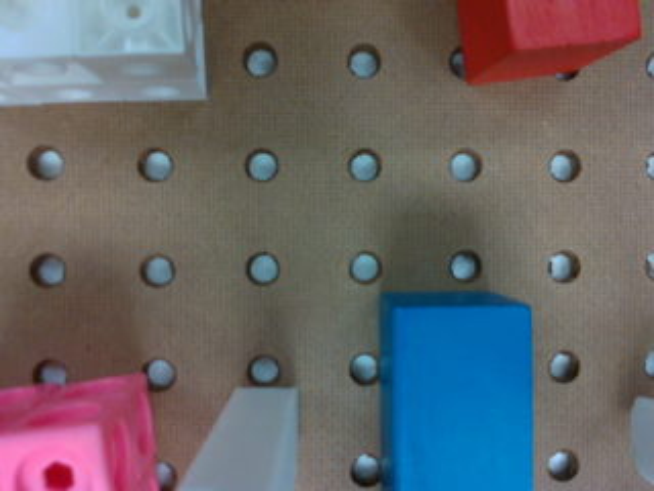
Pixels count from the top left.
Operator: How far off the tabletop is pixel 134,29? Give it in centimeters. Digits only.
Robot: 3.5
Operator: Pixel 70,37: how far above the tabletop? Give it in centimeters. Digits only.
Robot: 3.6
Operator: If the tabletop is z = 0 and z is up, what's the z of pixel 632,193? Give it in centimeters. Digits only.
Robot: 0.0
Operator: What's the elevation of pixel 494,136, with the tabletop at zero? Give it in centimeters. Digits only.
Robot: 0.0
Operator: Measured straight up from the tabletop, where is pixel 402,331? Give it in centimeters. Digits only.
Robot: 2.9
